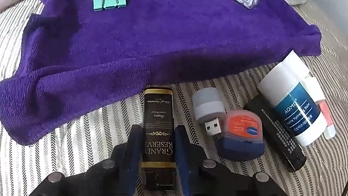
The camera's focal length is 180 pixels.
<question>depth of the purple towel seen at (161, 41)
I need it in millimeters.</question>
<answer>173 millimeters.</answer>
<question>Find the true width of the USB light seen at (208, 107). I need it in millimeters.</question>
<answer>22 millimeters.</answer>
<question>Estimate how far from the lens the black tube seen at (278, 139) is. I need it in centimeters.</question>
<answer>11.6 centimeters.</answer>
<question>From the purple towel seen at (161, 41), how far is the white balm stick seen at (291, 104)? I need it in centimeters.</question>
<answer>13.6 centimeters.</answer>
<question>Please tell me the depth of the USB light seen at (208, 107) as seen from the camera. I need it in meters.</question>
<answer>0.119 meters.</answer>
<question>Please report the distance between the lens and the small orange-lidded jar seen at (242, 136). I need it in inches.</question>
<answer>4.3 inches.</answer>
